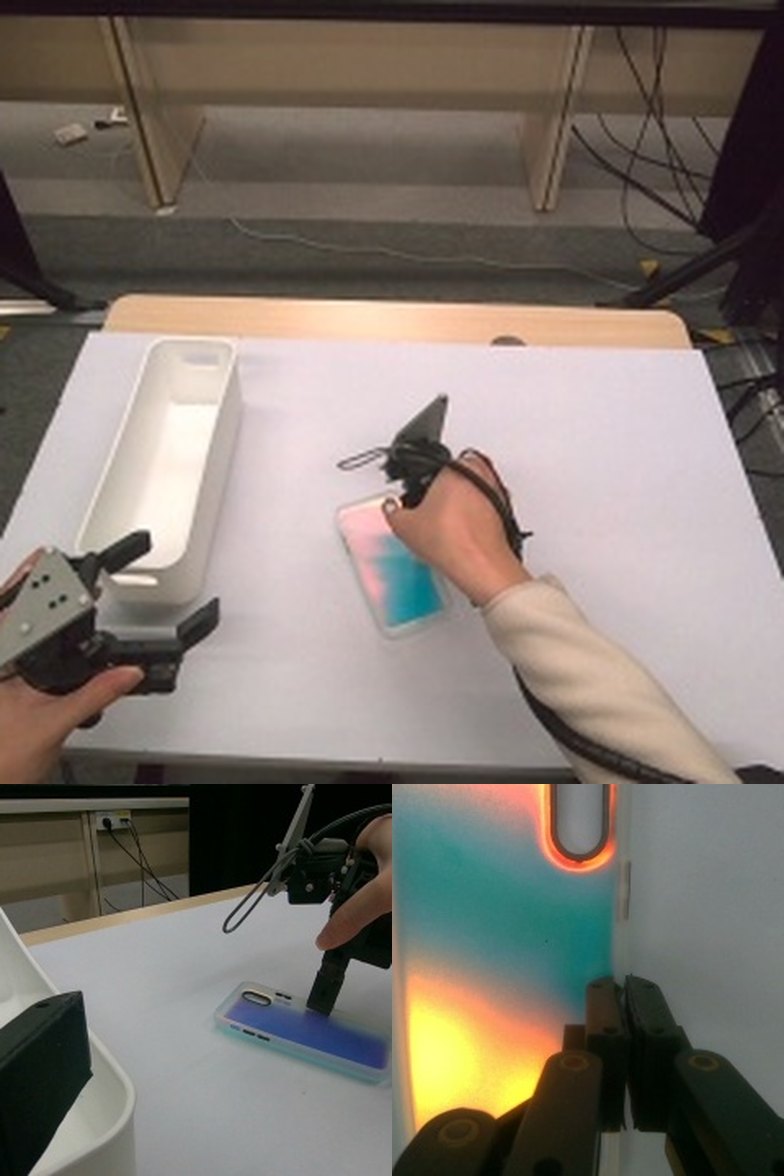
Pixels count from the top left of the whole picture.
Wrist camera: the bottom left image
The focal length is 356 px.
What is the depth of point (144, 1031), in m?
0.30
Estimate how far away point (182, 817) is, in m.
1.88
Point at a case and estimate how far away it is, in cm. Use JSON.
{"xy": [307, 1035], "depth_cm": 30.9}
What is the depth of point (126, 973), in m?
0.39
